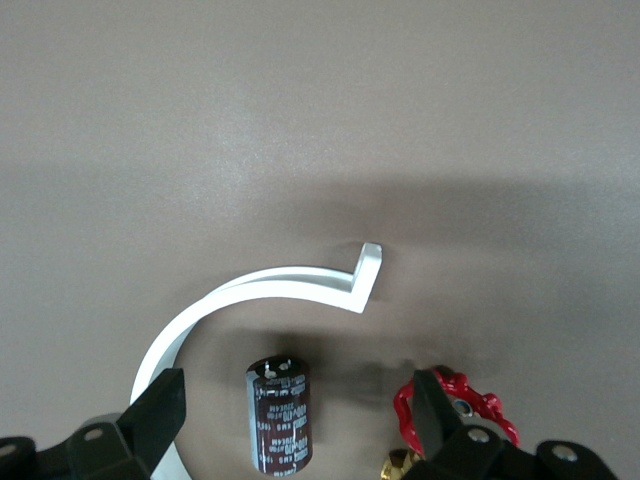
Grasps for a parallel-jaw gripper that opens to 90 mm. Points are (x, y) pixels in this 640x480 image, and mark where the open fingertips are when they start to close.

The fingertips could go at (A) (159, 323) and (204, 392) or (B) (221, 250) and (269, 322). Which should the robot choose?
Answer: B

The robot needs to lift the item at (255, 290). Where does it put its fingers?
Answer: [[235, 256], [260, 315]]

